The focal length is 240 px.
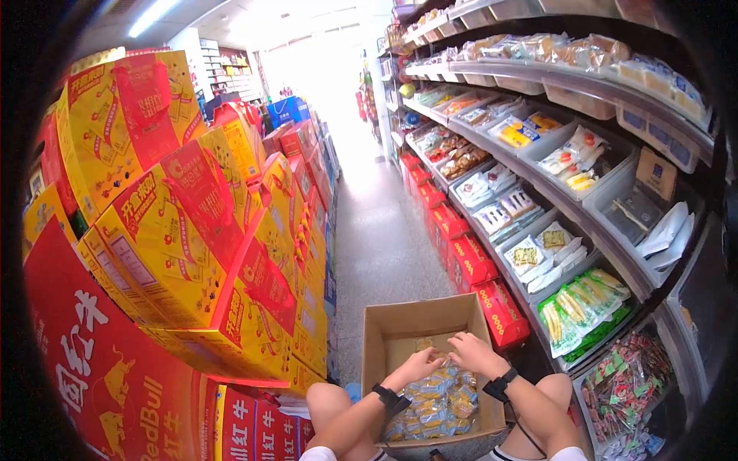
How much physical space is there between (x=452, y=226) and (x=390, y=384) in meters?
0.854

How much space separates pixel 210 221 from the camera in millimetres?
415

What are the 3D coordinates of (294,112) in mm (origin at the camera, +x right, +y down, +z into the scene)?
(-755, -1081, 1693)

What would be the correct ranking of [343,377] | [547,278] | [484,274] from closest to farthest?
1. [547,278]
2. [484,274]
3. [343,377]

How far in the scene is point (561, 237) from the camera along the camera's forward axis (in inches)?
24.61

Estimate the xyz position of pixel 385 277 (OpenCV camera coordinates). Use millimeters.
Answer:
(12, 230, 1416)

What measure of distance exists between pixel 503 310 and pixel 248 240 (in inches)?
34.25

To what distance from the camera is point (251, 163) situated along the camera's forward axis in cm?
73.6

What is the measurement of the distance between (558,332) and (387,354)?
0.771m

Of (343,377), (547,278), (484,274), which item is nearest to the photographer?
(547,278)

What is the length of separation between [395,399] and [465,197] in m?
0.850

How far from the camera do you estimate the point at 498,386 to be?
15.58 inches

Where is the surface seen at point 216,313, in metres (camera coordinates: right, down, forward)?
(-0.337, 0.149, 0.374)

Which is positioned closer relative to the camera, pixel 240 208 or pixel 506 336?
pixel 240 208

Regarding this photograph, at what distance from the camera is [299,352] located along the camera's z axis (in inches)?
26.02

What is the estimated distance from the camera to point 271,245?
647mm

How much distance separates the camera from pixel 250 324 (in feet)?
1.488

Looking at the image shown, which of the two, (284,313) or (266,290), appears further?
(284,313)

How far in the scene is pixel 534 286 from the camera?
1.931 feet

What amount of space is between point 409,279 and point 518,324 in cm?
76.1

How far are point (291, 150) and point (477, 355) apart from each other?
1.500 m

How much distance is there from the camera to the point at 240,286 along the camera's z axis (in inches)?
17.81

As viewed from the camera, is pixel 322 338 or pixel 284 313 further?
pixel 322 338
